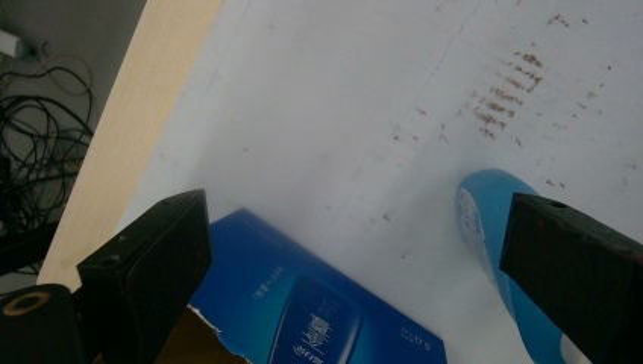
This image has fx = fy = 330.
In the comparison between the spot at pixel x=269, y=213 and the spot at pixel x=508, y=163, the closer to the camera is the spot at pixel x=508, y=163.
In the comparison between the spot at pixel x=114, y=26 and the spot at pixel x=208, y=116, the closer to the camera is the spot at pixel x=208, y=116.
From the lens, the spot at pixel x=320, y=49 is about 11.8 inches away.
From the lens, the spot at pixel x=196, y=147 is about 13.3 inches away.
The distance between the camera and the spot at pixel x=351, y=106 comes out to 12.0 inches.
As the crow flies, the spot at pixel x=269, y=213 to the spot at pixel x=508, y=163 is 9.1 inches.
The distance of the spot at pixel x=196, y=147 from the spot at pixel x=320, y=49 is about 6.3 inches.
As the crow flies, the spot at pixel x=351, y=106 to the spot at pixel x=114, y=26 is 45.2 inches.
